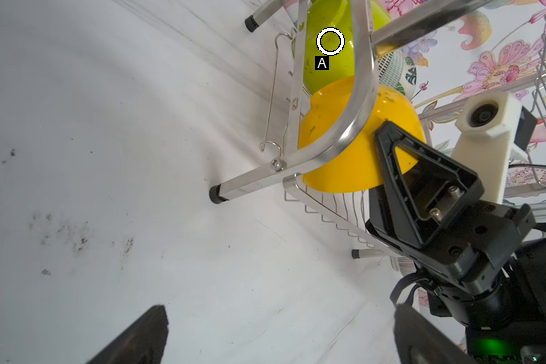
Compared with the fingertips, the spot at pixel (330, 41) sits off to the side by 5.2 centimeters to the right.
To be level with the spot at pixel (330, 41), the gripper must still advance 20.5 centimeters.
